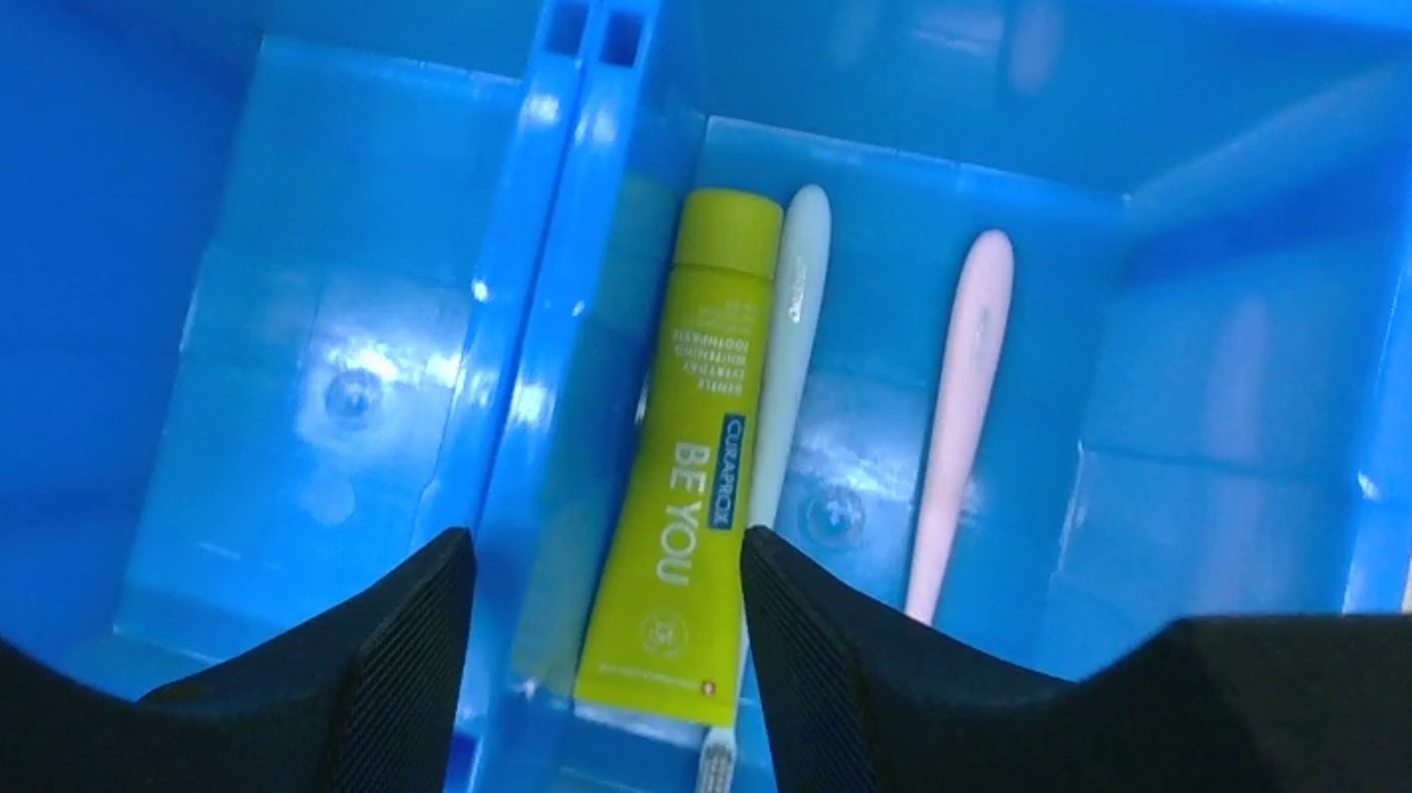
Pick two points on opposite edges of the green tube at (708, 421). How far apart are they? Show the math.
Real span ≈ 14.8 cm
Endpoints: (653, 712), (752, 195)
Span in pixels = sqrt((752 - 653)^2 + (712 - 195)^2) = 526 px
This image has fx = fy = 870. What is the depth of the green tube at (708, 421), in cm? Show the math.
Distance from the camera = focal length * real span / span in pixels = 870 * 14.8 / 526 = 24.5 cm
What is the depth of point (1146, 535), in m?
0.200
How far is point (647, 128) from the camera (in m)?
0.172
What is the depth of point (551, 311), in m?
0.156
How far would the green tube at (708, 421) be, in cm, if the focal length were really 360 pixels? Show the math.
Distance from the camera = focal length * real span / span in pixels = 360 * 14.8 / 526 = 10.1 cm
